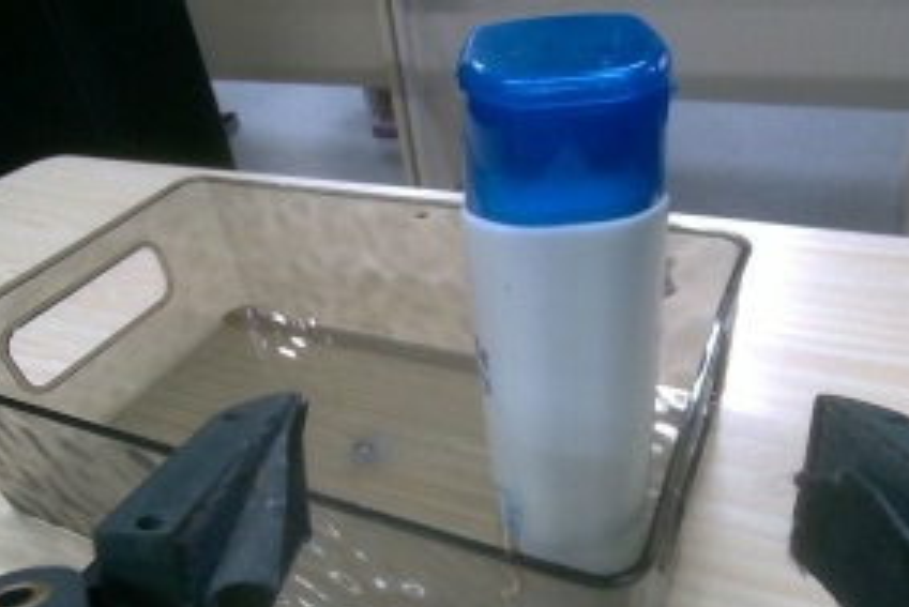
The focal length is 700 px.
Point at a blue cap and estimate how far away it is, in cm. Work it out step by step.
Location: (566, 85)
Edges: (467, 118), (666, 118)
Apparent size = 666 - 467 = 199 px
Physical size ~ 2.9 cm
Depth = focal length * physical size / apparent size = 700 * 2.9 / 199 = 10.2 cm
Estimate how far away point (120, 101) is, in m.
1.345
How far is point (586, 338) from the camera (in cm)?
11.4
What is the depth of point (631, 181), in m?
0.102
